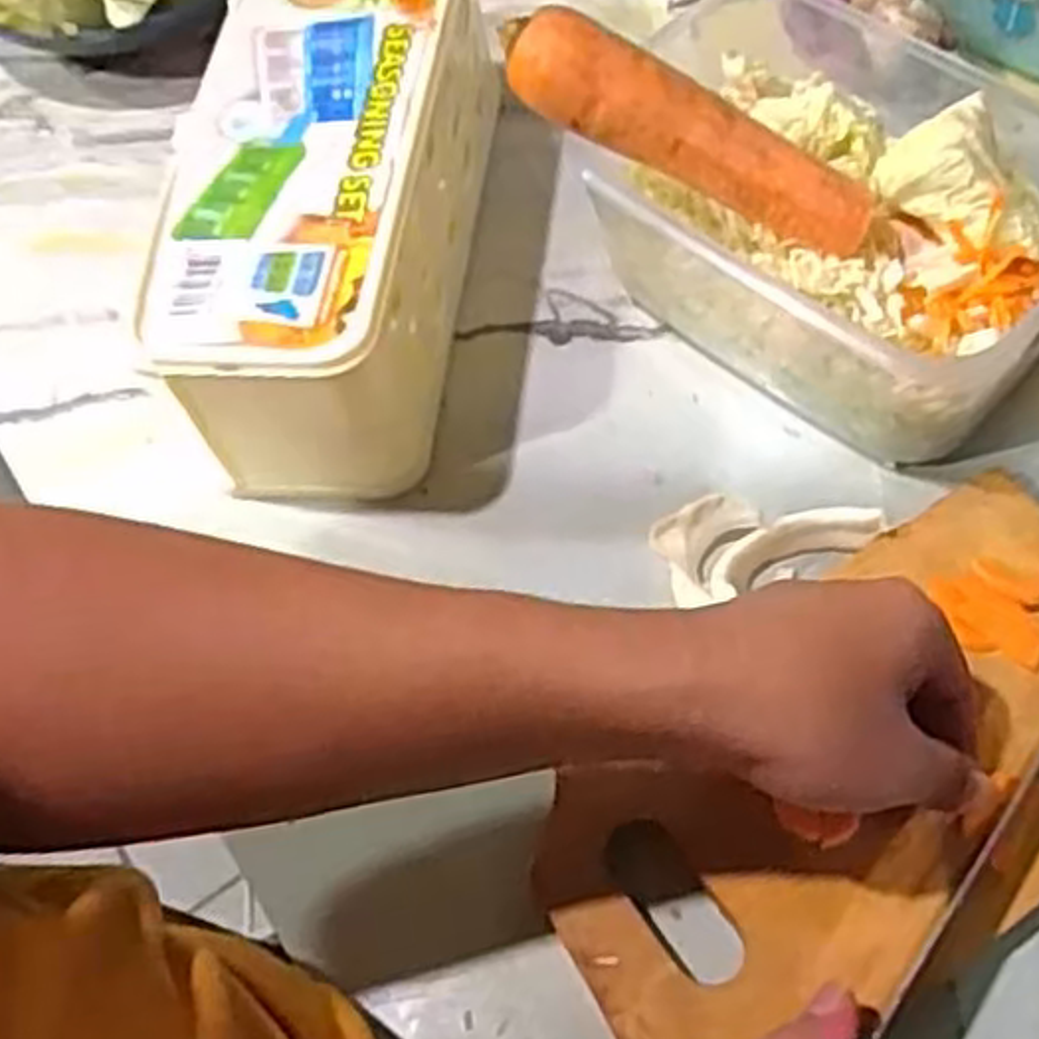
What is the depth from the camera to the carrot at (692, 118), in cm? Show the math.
Edges: (507, 37), (875, 239)
Actual size across the line of sight: about 15.7 cm
Apparent size = sqrt((875 - 507)^2 + (239 - 37)^2) = 420 px
Focal length: about 1260 px
Distance = focal length * actual size / apparent size = 1260 * 15.7 / 420 = 47.1 cm
